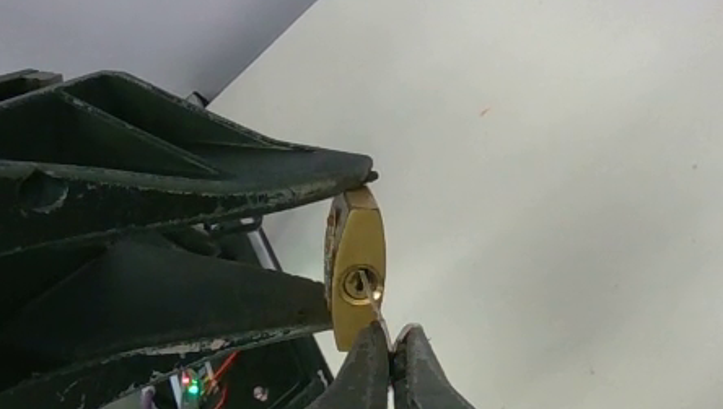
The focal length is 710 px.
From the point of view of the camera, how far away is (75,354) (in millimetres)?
161

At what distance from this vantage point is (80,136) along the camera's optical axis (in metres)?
0.179

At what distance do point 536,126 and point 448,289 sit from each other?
133mm

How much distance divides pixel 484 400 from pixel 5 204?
334mm

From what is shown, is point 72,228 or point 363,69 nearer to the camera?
point 72,228

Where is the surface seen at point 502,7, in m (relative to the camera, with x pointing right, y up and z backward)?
(0.115, 0.159, -0.579)

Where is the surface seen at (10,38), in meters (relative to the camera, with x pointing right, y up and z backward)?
(-0.330, 0.155, -0.694)

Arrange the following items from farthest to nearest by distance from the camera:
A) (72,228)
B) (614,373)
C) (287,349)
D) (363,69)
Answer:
(363,69) > (287,349) > (614,373) > (72,228)

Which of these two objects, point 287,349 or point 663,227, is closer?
point 663,227

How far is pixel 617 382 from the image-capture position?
14.83 inches

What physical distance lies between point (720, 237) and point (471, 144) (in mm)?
196

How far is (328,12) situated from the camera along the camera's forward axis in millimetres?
722

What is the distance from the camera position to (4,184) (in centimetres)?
13.9

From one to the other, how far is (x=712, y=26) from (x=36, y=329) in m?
0.446

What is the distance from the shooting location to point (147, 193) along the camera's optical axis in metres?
0.157

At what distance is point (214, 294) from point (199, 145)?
0.130 ft

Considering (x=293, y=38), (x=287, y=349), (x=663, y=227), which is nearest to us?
(x=663, y=227)

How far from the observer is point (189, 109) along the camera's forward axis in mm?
193

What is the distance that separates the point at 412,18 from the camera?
0.637m

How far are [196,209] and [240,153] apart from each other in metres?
0.029

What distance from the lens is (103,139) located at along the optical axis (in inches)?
7.04

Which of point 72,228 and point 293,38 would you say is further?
point 293,38

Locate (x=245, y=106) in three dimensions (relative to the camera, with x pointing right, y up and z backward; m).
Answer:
(-0.116, 0.097, -0.725)
